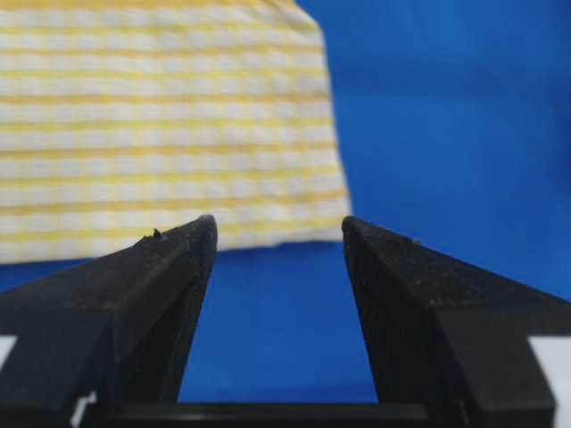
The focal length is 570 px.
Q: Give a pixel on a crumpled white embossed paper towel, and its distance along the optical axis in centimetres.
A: The camera can't see the crumpled white embossed paper towel from here.
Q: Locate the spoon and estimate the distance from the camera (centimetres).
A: I don't see the spoon anywhere in the frame.
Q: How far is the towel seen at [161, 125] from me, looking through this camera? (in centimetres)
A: around 27.7 cm
